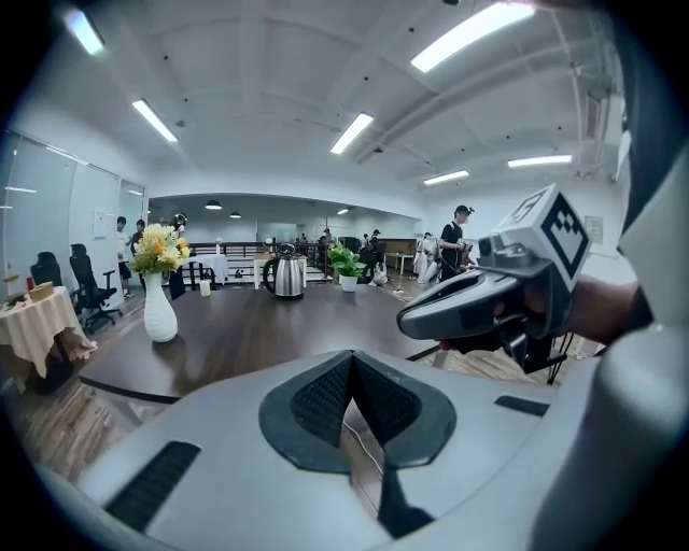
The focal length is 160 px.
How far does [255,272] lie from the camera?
102.53 inches

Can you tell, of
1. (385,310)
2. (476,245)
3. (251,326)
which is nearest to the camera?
(251,326)

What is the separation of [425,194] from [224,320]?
240.83 inches

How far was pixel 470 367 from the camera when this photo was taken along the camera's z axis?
3.844 ft

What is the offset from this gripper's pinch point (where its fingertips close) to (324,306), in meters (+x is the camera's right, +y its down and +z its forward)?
(-0.117, 0.095, 0.611)

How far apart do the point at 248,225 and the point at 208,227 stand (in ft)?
4.035

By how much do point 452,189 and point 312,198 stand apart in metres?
4.044

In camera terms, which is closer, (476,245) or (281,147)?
(281,147)

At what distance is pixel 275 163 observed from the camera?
300.4 centimetres

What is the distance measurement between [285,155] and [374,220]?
357.3 centimetres

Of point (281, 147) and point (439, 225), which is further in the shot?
point (439, 225)

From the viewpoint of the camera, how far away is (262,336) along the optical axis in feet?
1.424

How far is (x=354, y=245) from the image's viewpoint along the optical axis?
4290 millimetres

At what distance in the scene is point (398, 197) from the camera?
4580mm

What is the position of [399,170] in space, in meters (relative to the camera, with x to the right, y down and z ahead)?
(1.466, -2.958, 4.111)

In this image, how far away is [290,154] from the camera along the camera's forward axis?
306.8 cm

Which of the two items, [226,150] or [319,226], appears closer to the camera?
[226,150]

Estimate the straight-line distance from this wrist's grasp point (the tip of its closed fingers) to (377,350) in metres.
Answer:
0.349

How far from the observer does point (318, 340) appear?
1.468 feet

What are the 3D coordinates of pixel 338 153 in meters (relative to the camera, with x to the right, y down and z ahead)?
(-0.189, -2.220, 2.604)

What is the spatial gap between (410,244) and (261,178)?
15.355 feet

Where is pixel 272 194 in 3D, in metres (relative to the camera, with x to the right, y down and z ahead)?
(-1.668, -1.742, 3.184)

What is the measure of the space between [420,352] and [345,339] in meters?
0.218

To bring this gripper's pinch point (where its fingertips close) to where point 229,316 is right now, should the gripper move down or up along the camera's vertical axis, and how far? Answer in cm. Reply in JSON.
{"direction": "down", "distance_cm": 10.9}

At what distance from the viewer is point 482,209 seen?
3404mm

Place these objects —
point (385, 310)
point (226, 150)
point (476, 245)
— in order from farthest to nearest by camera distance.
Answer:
point (476, 245) > point (226, 150) > point (385, 310)

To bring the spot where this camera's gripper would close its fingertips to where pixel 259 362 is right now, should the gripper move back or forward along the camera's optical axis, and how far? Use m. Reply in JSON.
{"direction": "forward", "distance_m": 0.215}
